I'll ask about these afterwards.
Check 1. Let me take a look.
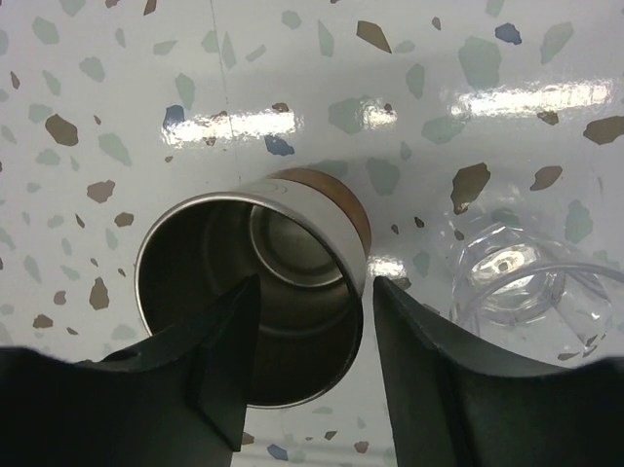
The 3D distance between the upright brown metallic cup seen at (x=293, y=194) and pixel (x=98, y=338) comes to 21.1 cm.
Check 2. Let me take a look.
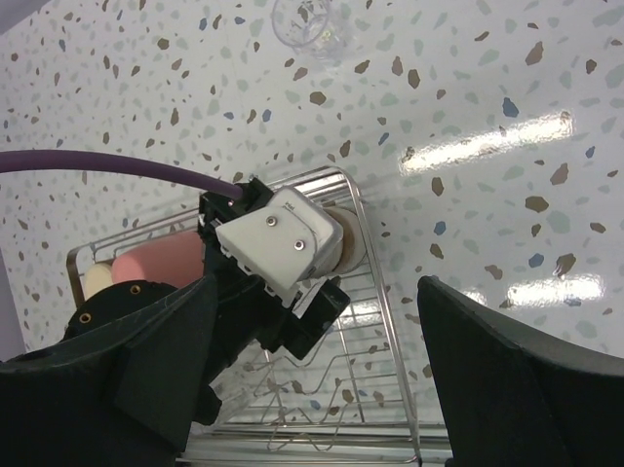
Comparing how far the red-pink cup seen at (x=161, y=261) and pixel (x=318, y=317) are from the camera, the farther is the red-pink cup seen at (x=161, y=261).
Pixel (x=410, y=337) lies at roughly 44.6 cm from the camera.
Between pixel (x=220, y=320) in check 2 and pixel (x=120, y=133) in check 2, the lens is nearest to pixel (x=220, y=320) in check 2.
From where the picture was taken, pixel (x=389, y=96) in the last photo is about 42.4 cm away.
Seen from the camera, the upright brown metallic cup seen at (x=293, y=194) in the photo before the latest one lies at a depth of 12.4 cm.
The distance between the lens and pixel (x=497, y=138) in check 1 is 16.6 cm.
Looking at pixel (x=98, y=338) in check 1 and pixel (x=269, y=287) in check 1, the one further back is pixel (x=98, y=338) in check 1.
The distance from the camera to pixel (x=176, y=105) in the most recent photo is 53.5 cm.
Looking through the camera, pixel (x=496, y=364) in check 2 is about 8.2 cm away.
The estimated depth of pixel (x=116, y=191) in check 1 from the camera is 21.6 cm.
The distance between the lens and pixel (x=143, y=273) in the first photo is 12.8 cm.
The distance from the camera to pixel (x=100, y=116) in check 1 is 20.4 cm.
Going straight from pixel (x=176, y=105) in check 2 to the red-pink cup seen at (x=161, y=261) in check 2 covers 23.6 cm.
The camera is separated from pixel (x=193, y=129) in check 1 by 19.5 cm.
